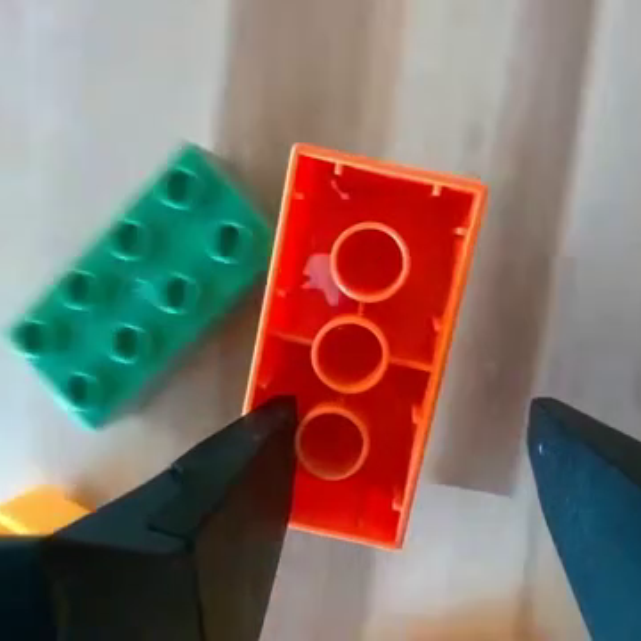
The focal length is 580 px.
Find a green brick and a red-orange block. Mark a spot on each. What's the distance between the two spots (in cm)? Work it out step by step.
Green brick: pixel (171, 266), depth ≈ 12.6 cm
Red-orange block: pixel (380, 219), depth ≈ 10.7 cm
Difference across the image ≈ 4.6 cm
Depth difference = 12.6 - 10.7 = 1.9 cm
Distance = √(difference across the image² + depth difference²) = √(4.6² + 1.9²) = 5.0 cm
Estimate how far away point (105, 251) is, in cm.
12.7
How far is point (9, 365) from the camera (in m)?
0.15
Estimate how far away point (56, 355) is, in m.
0.13
